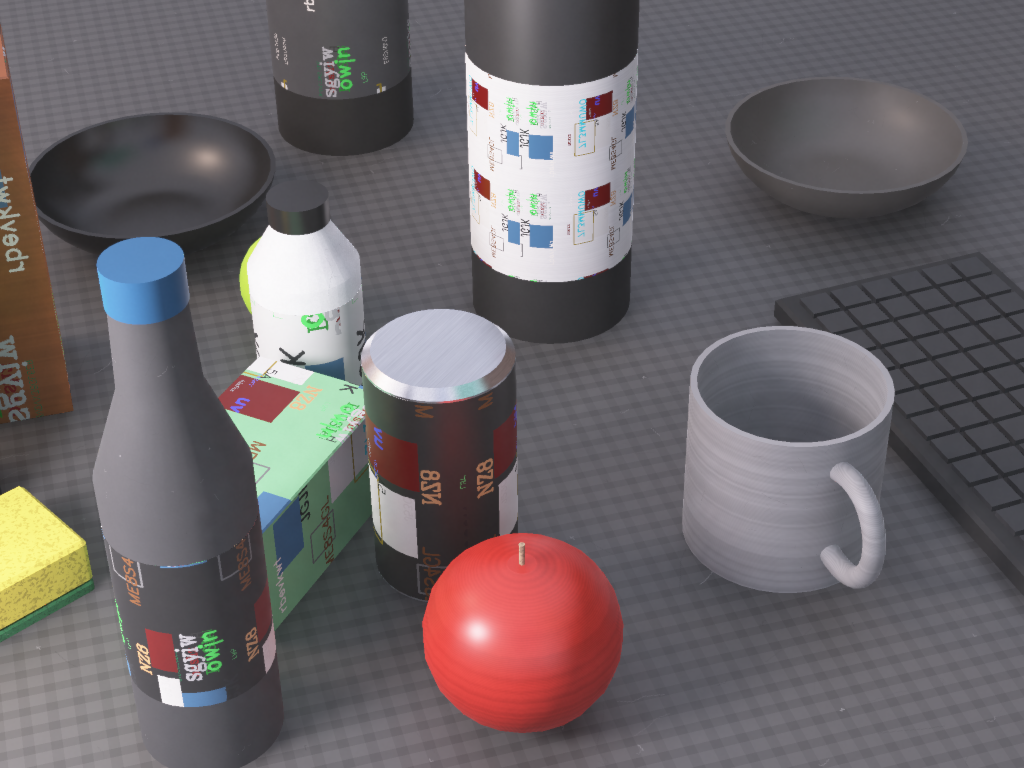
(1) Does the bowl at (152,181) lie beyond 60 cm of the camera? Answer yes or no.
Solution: Yes
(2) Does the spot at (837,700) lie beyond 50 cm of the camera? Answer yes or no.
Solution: Yes
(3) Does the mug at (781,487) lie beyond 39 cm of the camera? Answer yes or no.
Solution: Yes
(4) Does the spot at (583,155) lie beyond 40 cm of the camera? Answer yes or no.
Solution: Yes
